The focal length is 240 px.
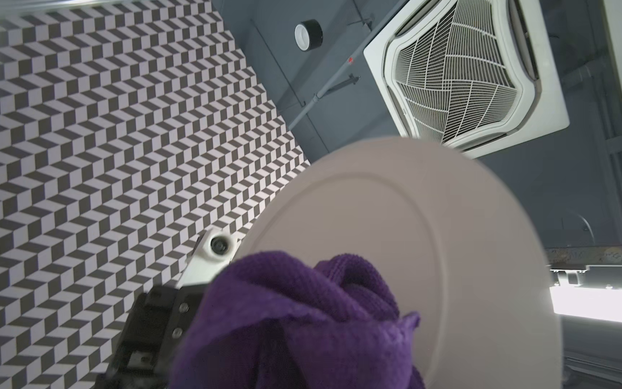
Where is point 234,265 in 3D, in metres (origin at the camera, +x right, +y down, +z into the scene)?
(-0.022, 0.019, 0.071)

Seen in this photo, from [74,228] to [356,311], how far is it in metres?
0.692

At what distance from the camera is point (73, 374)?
0.500 meters

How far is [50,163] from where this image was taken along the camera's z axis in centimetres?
54.7

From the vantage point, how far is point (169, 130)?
0.660 m

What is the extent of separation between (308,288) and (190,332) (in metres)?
0.031

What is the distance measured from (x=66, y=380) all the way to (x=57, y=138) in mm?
453

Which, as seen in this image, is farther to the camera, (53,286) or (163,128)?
(163,128)

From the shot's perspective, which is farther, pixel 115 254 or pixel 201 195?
pixel 201 195

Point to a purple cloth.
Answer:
(295,335)

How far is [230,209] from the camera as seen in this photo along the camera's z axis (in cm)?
69.8

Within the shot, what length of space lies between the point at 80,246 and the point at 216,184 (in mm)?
293

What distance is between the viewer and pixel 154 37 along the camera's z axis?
0.681 metres

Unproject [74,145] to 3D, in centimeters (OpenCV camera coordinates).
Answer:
(-50.1, -9.5, 57.0)

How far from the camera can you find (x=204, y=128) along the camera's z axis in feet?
2.306

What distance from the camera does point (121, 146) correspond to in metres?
0.607

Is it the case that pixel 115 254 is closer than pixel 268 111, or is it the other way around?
pixel 115 254

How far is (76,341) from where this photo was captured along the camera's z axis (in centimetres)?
51.2
